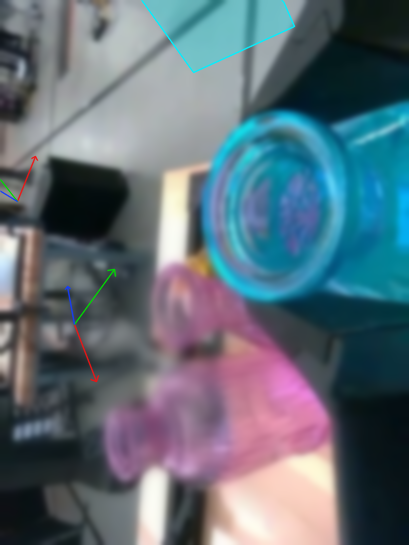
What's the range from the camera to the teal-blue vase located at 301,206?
Its depth is about 0.09 metres.
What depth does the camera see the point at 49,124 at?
4.55 metres or so.
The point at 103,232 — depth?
Around 2.93 metres.
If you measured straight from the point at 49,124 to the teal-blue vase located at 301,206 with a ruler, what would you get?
My estimate is 5.23 metres.
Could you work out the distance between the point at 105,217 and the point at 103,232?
The distance is about 0.17 metres.
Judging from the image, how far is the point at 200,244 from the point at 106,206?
I'd say 2.31 metres.
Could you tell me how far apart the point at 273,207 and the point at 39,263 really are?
Around 1.65 metres.
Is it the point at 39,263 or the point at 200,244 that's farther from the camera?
I'd go with the point at 39,263.
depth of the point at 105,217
The camera is 2.79 metres from the point at 105,217.
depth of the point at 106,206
I'd say 2.70 metres.
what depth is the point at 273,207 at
I'd estimate 0.10 metres.
